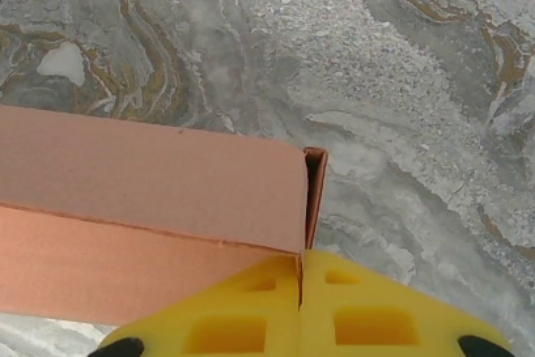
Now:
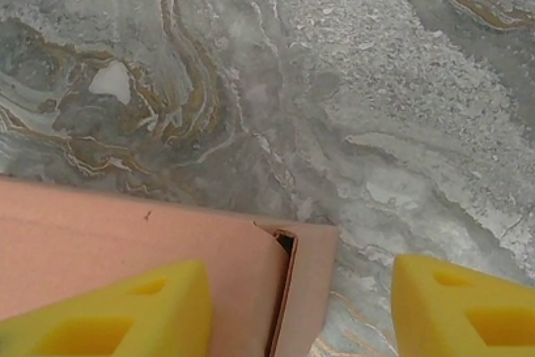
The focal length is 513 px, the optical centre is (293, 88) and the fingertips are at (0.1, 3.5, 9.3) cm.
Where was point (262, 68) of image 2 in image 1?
[224, 52]
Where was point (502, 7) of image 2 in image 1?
[439, 3]
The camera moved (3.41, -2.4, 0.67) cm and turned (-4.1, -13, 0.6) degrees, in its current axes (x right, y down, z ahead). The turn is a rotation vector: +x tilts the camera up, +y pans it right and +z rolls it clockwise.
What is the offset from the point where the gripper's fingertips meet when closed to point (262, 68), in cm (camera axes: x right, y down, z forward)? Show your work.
Same point in image 1: (224, 52)
Lens distortion: small
Corrected for the turn = (224, 52) rotated by (4.1, 13, -0.6) degrees = (340, 15)
Parallax in x = 340 - 262 = 78 px
Pixels from centre = 340 - 293 = 47 px
Depth = (focal length * move right - pixels from centre * move ahead) / parallax = (513 * 3.41 - 47 * 0.67) / 78 = (1749.33 - 31.49) / 78 = 1717.84 / 78 = 22.0 cm
Right of the camera = (x - centre x) * depth / focal length = (262 - 293) * 22.0 / 513 = -1.3 cm
Down from the camera = (y - centre y) * depth / focal length = (68 - 88) * 22.0 / 513 = -0.9 cm
Offset = (right, down, depth) - fingertips = (-1.3, -0.9, 22.0) - (0.1, 3.5, 9.3) = (-1.4, -4.4, 12.7) cm
Between the fingers? no
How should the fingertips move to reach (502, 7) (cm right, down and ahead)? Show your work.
Same point in image 1: (439, 3)
Lens distortion: small
Corrected for the turn = (439, 3) rotated by (4.1, 13, -0.6) degrees = (578, -48)
Parallax in x = 578 - 502 = 76 px
Pixels from centre = 578 - 293 = 285 px
Depth = (focal length * move right - pixels from centre * move ahead) / parallax = (513 * 3.41 - 285 * 0.67) / 76 = (1749.33 - 190.95) / 76 = 1558.38 / 76 = 20.5 cm
Right of the camera = (x - centre x) * depth / focal length = (502 - 293) * 20.5 / 513 = 8.4 cm
Down from the camera = (y - centre y) * depth / focal length = (7 - 88) * 20.5 / 513 = -3.2 cm
Offset = (right, down, depth) - fingertips = (8.4, -3.2, 20.5) - (0.1, 3.5, 9.3) = (8.3, -6.7, 11.2) cm
Between the fingers? no
